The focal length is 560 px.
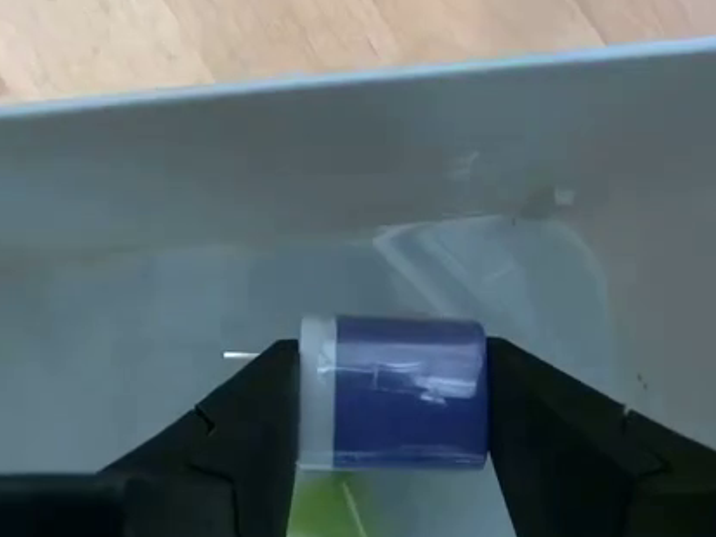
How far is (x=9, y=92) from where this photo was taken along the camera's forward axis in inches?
5.75

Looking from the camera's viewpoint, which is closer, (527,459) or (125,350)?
(527,459)

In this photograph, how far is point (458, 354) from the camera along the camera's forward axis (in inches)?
3.81

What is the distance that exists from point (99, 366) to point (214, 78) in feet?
0.269

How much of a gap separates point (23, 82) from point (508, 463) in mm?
151

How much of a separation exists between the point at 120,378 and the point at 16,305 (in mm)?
33

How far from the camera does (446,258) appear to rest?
0.149 m

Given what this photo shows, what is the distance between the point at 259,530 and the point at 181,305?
0.272ft

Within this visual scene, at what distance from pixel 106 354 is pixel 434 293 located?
0.282ft

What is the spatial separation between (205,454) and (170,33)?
0.128 metres

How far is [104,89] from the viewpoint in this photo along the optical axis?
14.8cm

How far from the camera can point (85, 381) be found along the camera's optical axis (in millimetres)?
140

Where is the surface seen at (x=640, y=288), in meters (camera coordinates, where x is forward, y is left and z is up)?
(0.141, -0.070, -0.005)

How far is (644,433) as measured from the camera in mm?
69

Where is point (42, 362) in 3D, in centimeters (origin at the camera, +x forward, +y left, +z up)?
(13.9, 8.1, -2.4)

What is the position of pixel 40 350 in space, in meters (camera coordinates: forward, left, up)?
(0.140, 0.081, -0.021)

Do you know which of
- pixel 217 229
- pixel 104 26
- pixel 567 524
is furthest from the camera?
pixel 104 26

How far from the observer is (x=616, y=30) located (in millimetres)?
161

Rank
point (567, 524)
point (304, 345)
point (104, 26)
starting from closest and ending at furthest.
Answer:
point (567, 524) < point (304, 345) < point (104, 26)

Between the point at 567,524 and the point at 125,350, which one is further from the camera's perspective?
the point at 125,350

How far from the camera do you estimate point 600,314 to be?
0.151m

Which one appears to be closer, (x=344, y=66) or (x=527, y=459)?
(x=527, y=459)

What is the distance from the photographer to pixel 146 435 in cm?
14.0
